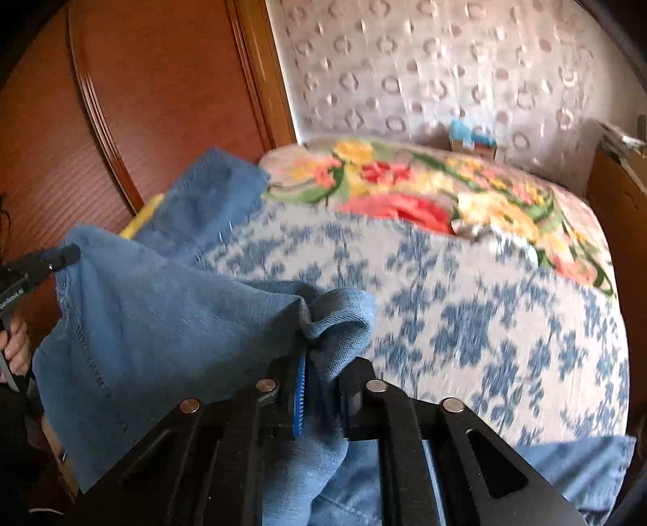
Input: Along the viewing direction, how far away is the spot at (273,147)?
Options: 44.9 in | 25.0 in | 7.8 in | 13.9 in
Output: 44.9 in
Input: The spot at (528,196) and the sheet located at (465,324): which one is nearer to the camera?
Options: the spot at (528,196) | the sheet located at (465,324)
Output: the sheet located at (465,324)
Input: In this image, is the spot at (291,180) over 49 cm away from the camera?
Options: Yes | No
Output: Yes
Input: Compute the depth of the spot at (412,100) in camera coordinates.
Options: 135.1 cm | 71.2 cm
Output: 135.1 cm
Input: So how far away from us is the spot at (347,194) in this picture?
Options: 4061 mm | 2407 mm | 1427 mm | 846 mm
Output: 846 mm
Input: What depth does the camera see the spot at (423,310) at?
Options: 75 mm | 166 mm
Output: 166 mm
